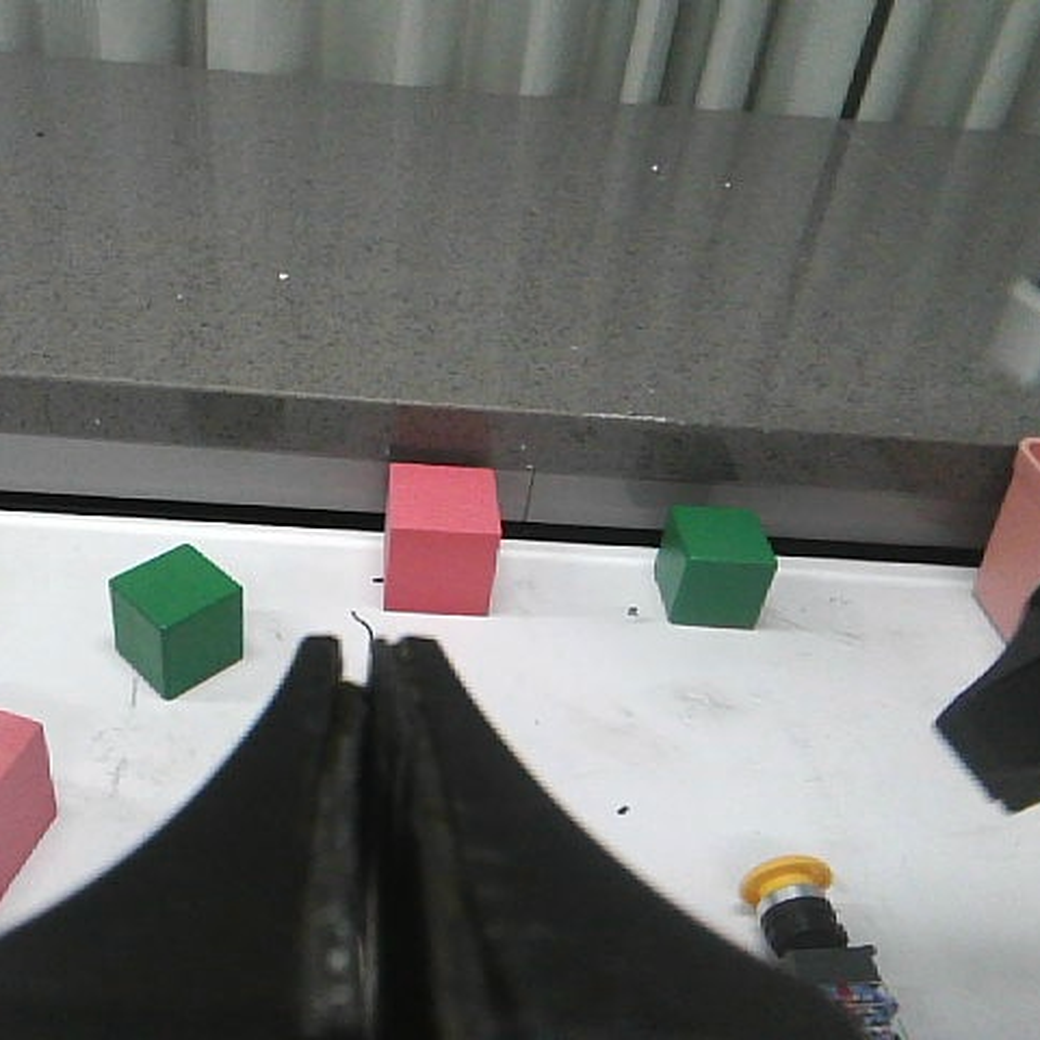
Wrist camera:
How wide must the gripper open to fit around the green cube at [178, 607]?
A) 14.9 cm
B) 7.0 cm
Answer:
B
